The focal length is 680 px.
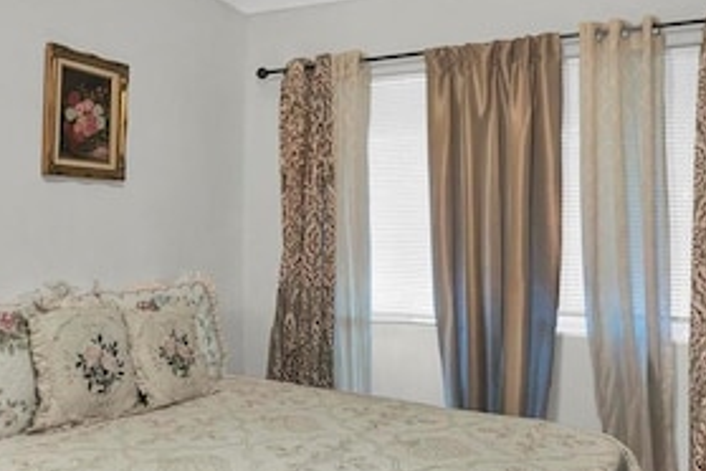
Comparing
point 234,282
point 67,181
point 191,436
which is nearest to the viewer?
point 191,436

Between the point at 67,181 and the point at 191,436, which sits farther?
the point at 67,181

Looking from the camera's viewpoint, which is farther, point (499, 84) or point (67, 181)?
point (499, 84)

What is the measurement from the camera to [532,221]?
10.6 feet

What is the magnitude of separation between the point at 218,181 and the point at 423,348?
55.3 inches

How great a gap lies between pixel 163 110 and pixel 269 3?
3.21 feet

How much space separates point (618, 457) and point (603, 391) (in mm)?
988

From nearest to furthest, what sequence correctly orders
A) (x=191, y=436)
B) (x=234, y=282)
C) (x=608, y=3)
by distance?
(x=191, y=436) < (x=608, y=3) < (x=234, y=282)

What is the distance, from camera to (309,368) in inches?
140

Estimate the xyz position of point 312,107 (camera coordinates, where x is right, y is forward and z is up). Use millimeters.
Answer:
(-230, 3600, 680)

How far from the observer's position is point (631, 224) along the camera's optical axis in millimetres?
3073

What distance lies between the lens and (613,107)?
3.08m

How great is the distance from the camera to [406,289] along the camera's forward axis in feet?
11.6

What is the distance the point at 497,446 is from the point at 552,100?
171cm

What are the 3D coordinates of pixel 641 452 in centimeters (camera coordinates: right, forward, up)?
(122, 300, -93)

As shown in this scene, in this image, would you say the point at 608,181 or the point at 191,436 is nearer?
the point at 191,436

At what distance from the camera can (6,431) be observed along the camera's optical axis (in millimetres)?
2030

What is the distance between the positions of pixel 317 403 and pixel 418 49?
74.5 inches

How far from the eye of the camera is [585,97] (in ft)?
10.3

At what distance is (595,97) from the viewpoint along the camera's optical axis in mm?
3121

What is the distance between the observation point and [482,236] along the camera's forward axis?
3264mm

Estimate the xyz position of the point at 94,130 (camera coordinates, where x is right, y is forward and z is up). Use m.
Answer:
(-1.11, 2.81, 0.45)

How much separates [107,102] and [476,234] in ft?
5.91
